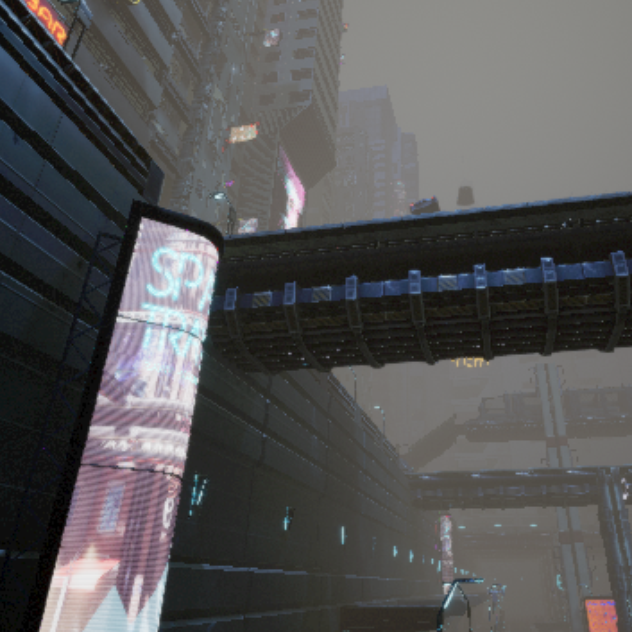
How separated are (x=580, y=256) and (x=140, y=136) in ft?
77.6

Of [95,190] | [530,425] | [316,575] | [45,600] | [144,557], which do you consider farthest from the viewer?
[530,425]

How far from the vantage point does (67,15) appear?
2443 centimetres

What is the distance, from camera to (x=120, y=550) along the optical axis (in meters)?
10.7

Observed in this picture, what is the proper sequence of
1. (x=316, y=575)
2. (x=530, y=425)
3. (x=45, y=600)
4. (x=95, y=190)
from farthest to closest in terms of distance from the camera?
(x=530, y=425) > (x=316, y=575) > (x=95, y=190) > (x=45, y=600)

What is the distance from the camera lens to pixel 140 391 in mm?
10677

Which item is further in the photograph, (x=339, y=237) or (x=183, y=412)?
(x=339, y=237)

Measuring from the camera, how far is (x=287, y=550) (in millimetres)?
17589

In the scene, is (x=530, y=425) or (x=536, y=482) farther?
(x=530, y=425)

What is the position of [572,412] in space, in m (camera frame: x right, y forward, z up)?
(27.97, 60.45, -10.30)

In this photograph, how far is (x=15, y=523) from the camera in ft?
26.1

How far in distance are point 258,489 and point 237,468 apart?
1498 millimetres

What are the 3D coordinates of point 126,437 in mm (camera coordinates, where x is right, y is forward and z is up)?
(-3169, 10598, -2015)

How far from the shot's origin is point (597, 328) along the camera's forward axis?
37.0 feet

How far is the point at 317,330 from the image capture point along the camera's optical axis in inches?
492

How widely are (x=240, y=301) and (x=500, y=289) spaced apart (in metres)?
5.53

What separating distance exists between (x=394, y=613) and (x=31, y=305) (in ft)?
58.2

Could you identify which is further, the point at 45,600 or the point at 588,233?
the point at 588,233

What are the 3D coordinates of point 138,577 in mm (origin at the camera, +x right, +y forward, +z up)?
(-2830, 10414, -4243)

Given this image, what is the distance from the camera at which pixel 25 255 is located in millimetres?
8289

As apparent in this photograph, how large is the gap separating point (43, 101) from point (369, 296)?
6607 millimetres

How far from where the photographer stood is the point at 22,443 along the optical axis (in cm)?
845

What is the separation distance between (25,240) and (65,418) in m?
2.70
